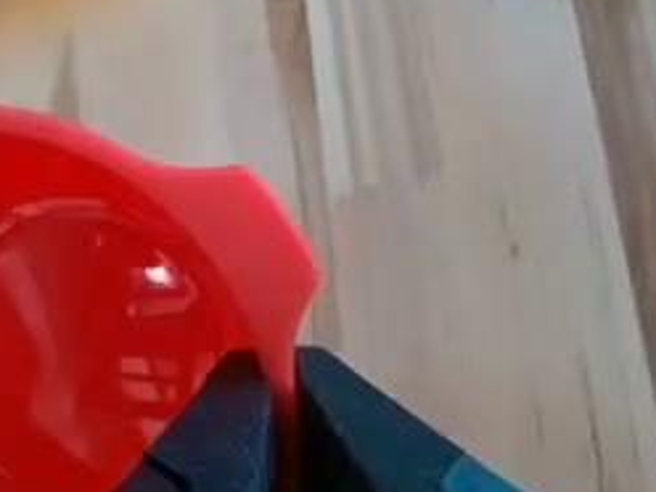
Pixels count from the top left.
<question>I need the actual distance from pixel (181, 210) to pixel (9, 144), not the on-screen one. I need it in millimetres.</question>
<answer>about 26 millimetres</answer>
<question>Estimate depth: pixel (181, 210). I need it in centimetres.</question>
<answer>about 10.1 centimetres</answer>
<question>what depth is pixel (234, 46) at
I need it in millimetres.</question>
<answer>about 324 millimetres</answer>
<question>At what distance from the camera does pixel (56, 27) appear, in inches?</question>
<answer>about 14.0 inches</answer>
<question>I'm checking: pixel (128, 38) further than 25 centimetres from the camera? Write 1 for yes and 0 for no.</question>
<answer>1</answer>
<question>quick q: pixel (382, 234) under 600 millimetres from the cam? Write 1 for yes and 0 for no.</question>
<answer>1</answer>
